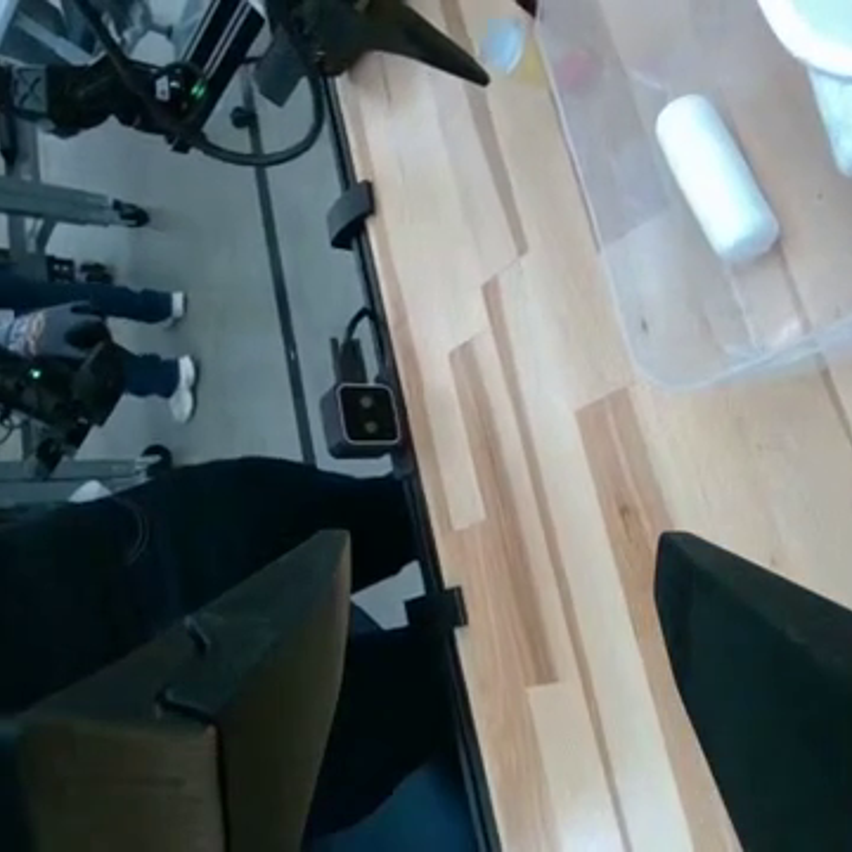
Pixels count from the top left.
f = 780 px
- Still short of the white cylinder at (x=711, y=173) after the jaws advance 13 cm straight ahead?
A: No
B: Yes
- B
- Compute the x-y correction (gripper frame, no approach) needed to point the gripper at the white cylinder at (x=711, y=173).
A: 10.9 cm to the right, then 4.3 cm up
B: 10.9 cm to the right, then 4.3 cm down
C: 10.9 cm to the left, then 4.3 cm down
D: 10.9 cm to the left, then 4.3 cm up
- A
